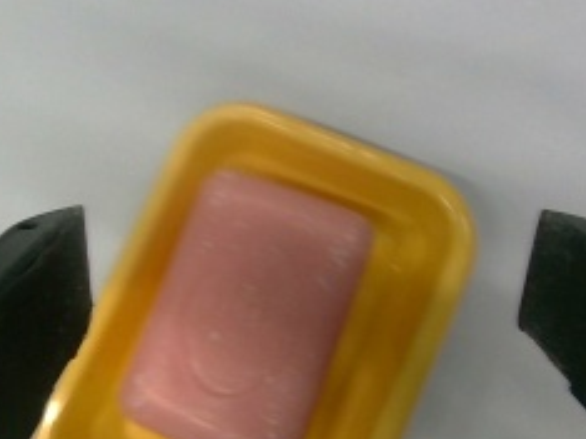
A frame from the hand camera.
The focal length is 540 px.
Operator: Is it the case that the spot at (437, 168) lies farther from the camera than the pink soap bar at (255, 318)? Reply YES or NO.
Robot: YES
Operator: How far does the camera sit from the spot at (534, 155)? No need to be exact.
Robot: 196 millimeters
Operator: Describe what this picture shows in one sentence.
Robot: A pink bar that looks like soap sits in a shiny yellow dish on a pale surface, with dark gripper fingers at the left and right edges.
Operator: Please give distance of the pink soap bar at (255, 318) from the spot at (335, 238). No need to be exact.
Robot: 31 millimeters
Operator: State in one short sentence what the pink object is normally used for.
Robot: It looks like a bar of soap, which is used for washing hands or skin.
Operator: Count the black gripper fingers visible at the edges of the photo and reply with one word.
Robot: Two
